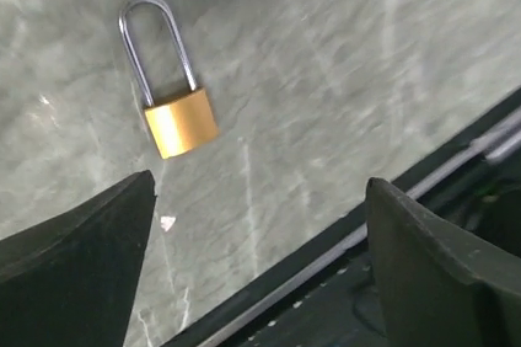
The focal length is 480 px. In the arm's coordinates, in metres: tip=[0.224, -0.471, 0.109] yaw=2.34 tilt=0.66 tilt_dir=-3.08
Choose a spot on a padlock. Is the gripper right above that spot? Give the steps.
Padlock: at (183, 124)
Spot straight below the gripper: (182, 99)
Gap right in the picture ≈ -0.001 m
Gap up in the picture ≈ -0.011 m
Picture right, in the arm's axes = (cos(yaw), sin(yaw)) = (cos(2.34), sin(2.34)) = (-0.696, 0.718)
Picture up, in the arm's axes = (-sin(yaw), cos(yaw)) = (-0.718, -0.696)
Move = gap right · picture right + gap up · picture up = -0.001 · (-0.696, 0.718) + (-0.011) · (-0.718, -0.696) = (0.009, 0.007) m
Target = tip + move = (0.224, -0.471) + (0.009, 0.007) = (0.233, -0.464) m
Length of the move = √(0.009² + 0.007²) = 0.011 m
Lined up (within 0.02 m)? 0.011 < 0.02, so yes
